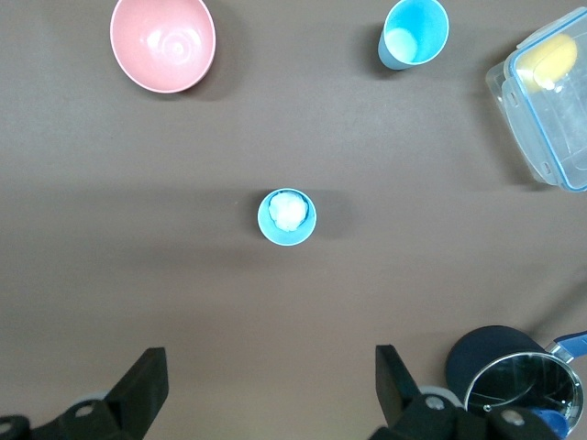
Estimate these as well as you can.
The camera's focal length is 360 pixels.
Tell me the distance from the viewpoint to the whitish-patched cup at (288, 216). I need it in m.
0.524 metres.
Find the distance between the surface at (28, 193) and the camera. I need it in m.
0.546 metres.
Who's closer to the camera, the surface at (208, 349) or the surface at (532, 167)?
The surface at (532, 167).
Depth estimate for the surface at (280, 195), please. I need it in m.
0.529 metres.
